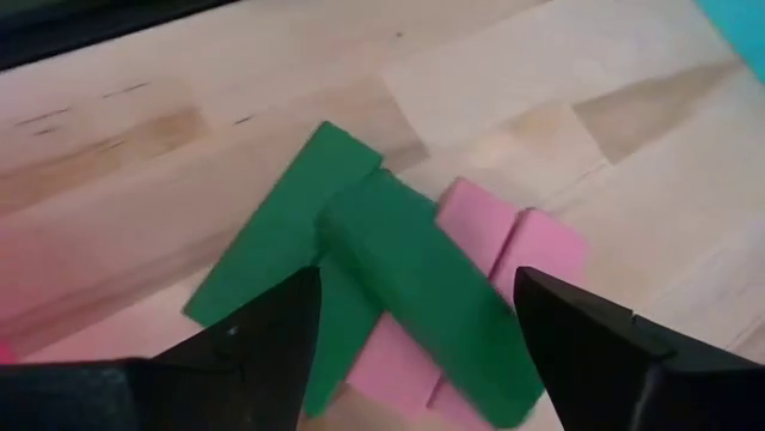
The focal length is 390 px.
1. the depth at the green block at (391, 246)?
Depth: 12 cm.
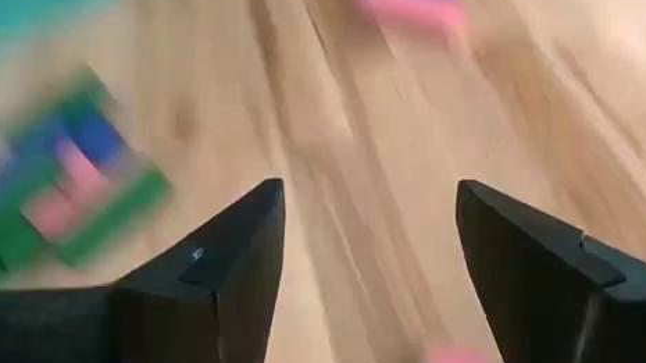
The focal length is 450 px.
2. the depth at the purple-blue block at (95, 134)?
Depth: 31 cm.
